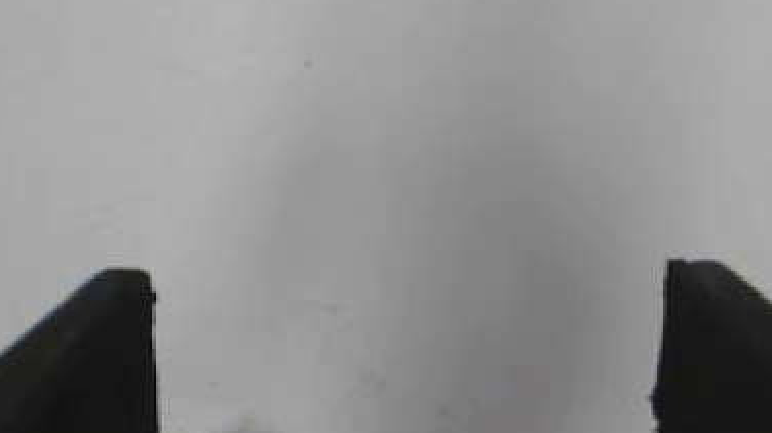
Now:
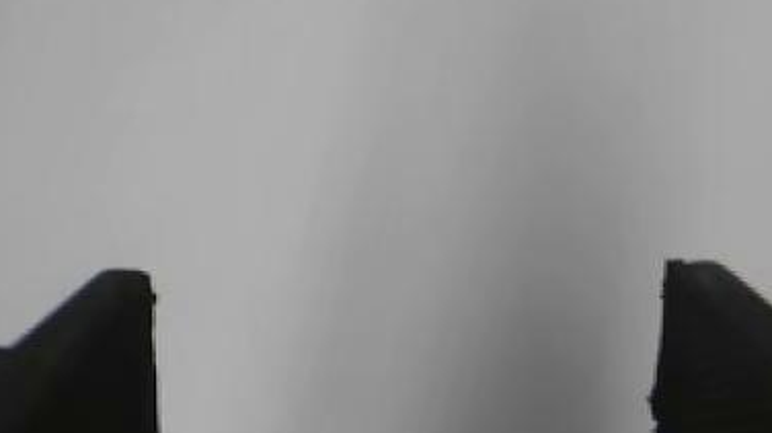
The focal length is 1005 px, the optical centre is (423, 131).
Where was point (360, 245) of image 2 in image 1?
out of view
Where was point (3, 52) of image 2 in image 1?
out of view
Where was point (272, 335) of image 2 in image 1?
out of view
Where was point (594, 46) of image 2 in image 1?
out of view
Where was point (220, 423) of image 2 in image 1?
out of view
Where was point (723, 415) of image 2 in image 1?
on the gripper
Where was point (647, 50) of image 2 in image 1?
out of view
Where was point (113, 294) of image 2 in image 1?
on the gripper
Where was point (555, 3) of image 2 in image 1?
out of view
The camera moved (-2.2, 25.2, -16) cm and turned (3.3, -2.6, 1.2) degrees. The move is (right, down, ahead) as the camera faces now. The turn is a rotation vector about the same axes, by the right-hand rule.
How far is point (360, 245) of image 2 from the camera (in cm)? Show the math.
In image 1: out of view, so can't triangulate
Depth by eye ≈ 36.2 cm
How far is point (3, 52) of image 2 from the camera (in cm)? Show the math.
In image 1: out of view, so can't triangulate
Depth by eye ≈ 38.0 cm
